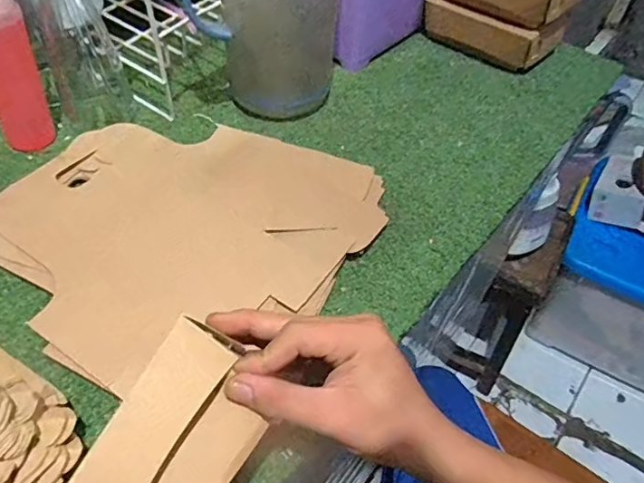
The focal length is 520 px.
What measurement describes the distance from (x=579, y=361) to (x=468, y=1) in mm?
1224

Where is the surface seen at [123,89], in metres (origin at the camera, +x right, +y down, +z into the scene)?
(-0.218, -0.166, 0.565)

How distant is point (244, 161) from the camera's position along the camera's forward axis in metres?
0.497

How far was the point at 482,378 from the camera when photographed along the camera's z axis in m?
1.444

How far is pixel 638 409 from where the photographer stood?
1469mm

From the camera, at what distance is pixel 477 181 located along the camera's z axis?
539 mm

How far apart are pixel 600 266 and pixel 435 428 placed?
1137mm

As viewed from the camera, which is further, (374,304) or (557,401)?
(557,401)

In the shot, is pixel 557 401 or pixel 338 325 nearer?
pixel 338 325

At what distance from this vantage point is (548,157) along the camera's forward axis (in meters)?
0.571

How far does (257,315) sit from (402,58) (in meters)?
0.503

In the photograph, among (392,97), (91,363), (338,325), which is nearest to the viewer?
(338,325)

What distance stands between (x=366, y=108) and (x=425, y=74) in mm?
103

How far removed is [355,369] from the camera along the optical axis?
274 mm

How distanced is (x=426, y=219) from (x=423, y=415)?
245mm

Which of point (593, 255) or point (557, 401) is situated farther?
point (557, 401)

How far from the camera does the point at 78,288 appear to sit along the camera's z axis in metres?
0.408

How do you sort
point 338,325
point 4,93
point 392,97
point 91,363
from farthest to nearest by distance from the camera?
point 392,97 > point 4,93 > point 91,363 > point 338,325

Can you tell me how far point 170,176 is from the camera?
489 millimetres

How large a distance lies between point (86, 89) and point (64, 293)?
257mm

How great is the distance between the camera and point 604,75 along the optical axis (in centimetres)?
67.4

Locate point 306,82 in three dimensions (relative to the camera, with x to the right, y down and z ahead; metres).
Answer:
(-0.018, -0.173, 0.579)

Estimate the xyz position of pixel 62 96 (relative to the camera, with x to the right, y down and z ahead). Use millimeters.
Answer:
(-276, -154, 544)
